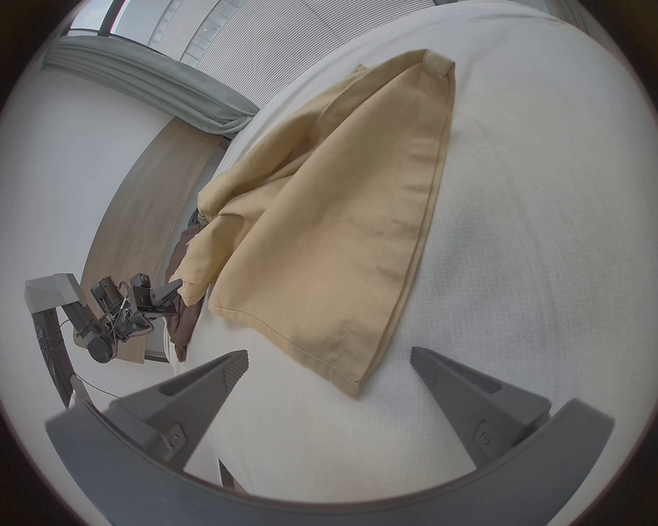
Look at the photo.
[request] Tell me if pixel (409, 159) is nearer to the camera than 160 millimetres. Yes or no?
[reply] yes
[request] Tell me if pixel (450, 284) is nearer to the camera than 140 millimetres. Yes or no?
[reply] yes
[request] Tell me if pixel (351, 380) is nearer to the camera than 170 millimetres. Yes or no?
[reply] yes
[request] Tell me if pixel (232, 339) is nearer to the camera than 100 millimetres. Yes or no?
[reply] no
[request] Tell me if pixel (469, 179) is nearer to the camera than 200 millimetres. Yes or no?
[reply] yes
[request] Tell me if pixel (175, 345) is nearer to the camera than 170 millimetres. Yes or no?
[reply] no
